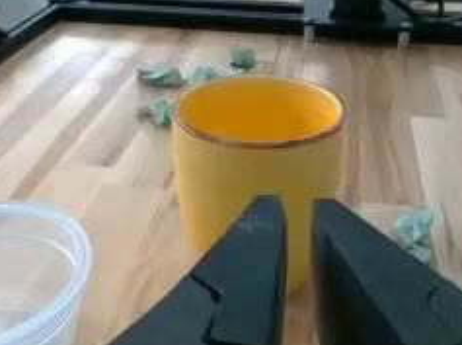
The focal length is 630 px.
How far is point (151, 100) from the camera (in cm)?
57.3
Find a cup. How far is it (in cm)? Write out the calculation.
Position in the image: (234, 158)
Opposite edges: (174, 171), (335, 190)
Size in the image = sqrt((335 - 174)^2 + (190 - 171)^2) = 162 px
Actual size: about 7.7 cm
Depth = focal length * actual size / size in the image = 630 * 7.7 / 162 = 29.9 cm
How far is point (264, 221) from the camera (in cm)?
9.5
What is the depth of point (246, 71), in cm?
64.2
